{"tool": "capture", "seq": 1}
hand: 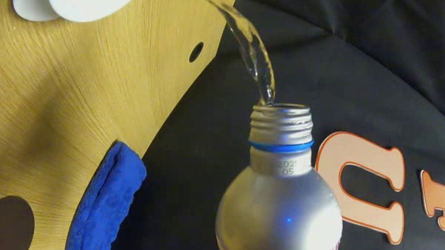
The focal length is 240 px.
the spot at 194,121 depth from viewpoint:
57.1 cm.
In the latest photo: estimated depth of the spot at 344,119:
61.4 cm.
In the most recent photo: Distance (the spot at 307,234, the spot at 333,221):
1.6 cm.
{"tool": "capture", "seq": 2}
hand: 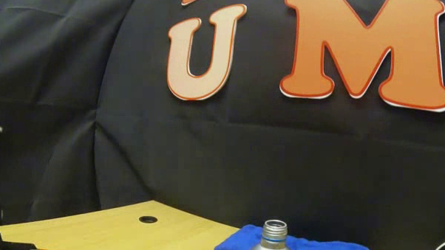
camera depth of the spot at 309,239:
48.0 cm.
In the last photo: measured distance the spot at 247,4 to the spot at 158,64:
38.0 cm.
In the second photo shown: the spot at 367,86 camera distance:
41.7 cm.
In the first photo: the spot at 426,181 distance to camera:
59.1 cm.
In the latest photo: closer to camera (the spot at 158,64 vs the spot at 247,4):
The spot at 247,4.
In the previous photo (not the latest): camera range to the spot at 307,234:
7.8 cm.
